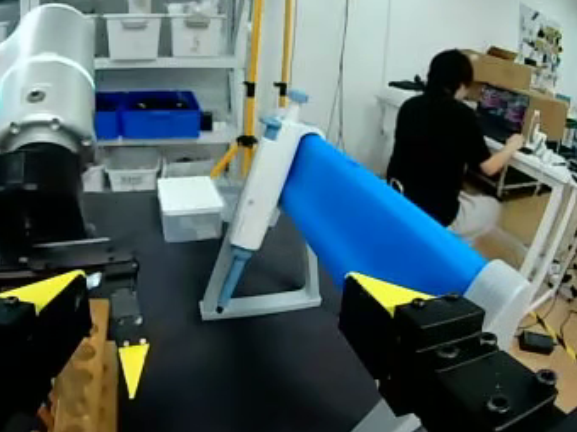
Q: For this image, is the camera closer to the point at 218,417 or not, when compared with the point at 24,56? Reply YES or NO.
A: NO
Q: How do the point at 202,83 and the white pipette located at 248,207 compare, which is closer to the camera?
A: white pipette located at 248,207
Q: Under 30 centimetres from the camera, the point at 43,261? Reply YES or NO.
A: YES
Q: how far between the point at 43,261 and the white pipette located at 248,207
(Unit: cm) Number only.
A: 17.3
